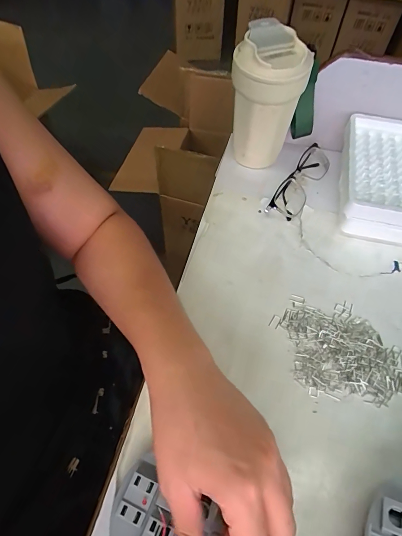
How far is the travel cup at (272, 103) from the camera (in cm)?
42.5
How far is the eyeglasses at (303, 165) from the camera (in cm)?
45.1
